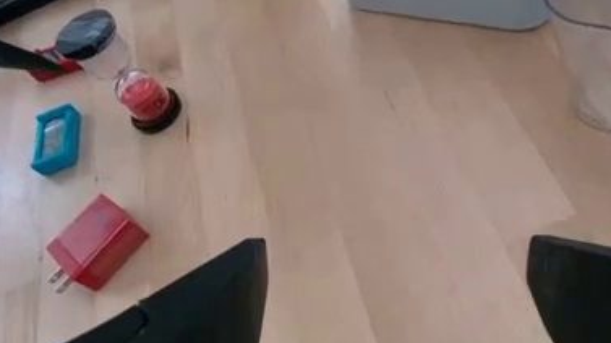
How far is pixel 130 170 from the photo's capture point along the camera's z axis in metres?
0.455

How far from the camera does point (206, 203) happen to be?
1.342 ft

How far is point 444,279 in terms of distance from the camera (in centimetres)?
31.2

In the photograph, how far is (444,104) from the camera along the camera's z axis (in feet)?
1.239

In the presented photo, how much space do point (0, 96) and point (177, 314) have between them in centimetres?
59.9

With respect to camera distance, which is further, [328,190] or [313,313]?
[328,190]

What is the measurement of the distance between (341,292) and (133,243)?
16.7 centimetres

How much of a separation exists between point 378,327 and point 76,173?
0.305m

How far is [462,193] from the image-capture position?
0.337 meters

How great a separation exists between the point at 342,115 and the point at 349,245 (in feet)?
0.355

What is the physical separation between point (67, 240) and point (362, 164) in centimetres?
22.2

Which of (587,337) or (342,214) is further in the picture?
(342,214)

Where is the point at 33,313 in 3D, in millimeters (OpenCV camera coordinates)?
(-202, 106, 413)

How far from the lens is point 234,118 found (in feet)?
1.461

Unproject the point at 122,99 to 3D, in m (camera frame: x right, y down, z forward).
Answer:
(-0.149, -0.059, 0.450)

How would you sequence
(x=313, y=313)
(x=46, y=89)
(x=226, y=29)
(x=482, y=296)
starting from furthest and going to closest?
(x=46, y=89), (x=226, y=29), (x=313, y=313), (x=482, y=296)

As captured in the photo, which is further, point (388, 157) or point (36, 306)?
point (36, 306)

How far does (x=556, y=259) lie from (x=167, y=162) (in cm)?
38.6

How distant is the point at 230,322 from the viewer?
0.084 metres

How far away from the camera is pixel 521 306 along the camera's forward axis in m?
0.288

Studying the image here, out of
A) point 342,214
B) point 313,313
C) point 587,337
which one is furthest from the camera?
point 342,214

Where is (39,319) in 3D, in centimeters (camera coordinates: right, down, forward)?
(-19.5, 11.0, 40.7)

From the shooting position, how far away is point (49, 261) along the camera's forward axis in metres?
0.434
